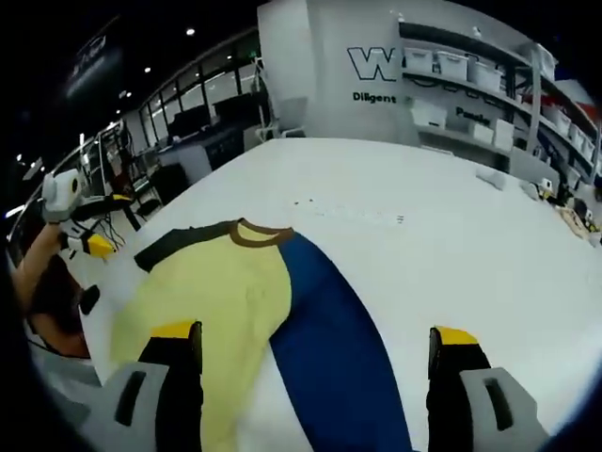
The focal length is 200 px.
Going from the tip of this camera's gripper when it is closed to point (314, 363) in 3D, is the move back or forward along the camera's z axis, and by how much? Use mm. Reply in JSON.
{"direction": "forward", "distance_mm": 63}

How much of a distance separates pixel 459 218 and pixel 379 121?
7.300 feet

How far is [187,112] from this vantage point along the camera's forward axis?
1966mm

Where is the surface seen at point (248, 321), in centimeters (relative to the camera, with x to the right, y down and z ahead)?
(-8.3, 11.4, 23.8)

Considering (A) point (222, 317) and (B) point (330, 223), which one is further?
(B) point (330, 223)

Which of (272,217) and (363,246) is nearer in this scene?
(363,246)

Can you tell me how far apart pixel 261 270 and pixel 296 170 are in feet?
1.294

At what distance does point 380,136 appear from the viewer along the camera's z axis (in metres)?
2.155

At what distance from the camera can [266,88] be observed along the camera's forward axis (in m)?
1.873

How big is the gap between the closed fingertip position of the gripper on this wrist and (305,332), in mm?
110

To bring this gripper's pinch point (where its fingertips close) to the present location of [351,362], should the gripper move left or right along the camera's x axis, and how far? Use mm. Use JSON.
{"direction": "right", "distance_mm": 33}

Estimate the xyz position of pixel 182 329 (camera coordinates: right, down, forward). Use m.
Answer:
(-0.064, 0.047, 0.076)

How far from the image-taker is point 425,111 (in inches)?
57.61

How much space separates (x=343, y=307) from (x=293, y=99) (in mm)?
2255

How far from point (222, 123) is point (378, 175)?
298.5 centimetres

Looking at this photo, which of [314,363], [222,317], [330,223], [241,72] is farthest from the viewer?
[241,72]

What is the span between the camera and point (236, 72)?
250.7 cm

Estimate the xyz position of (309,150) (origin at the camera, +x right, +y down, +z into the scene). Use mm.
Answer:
(-7, -353, 767)

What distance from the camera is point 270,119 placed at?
2172mm

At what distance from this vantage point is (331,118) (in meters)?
2.244

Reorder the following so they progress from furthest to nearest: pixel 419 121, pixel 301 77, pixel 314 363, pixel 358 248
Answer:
pixel 301 77, pixel 419 121, pixel 358 248, pixel 314 363

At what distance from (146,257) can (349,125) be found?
2534 millimetres

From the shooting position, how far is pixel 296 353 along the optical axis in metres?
0.200

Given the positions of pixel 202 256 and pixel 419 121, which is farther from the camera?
pixel 419 121

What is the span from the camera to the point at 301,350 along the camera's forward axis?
0.661 ft

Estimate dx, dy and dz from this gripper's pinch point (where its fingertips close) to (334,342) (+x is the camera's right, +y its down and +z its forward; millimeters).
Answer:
(15, 68, 79)

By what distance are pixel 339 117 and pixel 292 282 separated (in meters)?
2.521
